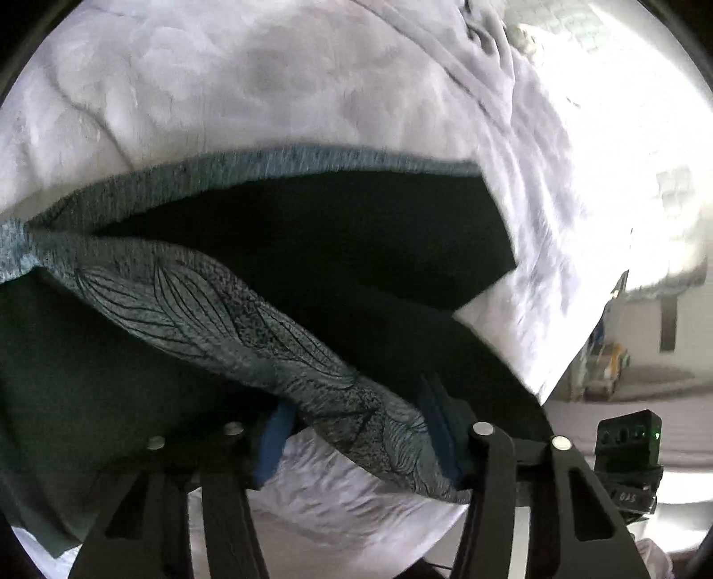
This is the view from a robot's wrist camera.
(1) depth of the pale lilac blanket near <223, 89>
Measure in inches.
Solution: 5.4
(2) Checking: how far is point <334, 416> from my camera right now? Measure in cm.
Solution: 13.4
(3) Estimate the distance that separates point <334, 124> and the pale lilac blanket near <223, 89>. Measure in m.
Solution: 0.093
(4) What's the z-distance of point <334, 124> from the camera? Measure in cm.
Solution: 18.3
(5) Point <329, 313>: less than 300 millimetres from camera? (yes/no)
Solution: yes
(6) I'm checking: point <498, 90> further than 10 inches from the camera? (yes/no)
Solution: yes
